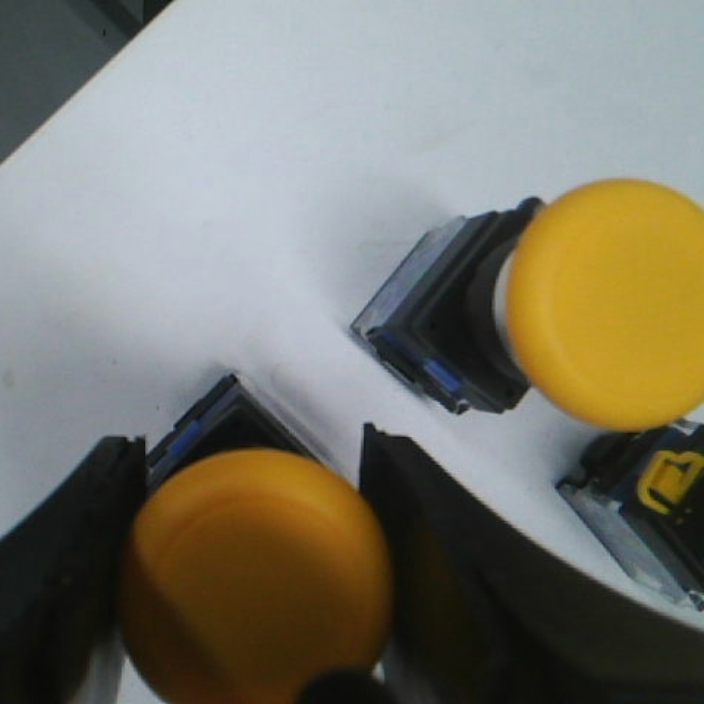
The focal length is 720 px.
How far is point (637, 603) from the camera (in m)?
0.073
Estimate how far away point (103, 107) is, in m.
0.174
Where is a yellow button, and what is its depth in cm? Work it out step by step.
Pixel: (612, 286)
Endpoints: (612, 181), (612, 429)
Span in the image = 429 - 181 = 248 px
Real span ≈ 3.8 cm
Depth = focal length * real span / span in the image = 720 * 3.8 / 248 = 11.0 cm
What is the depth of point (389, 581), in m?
0.100
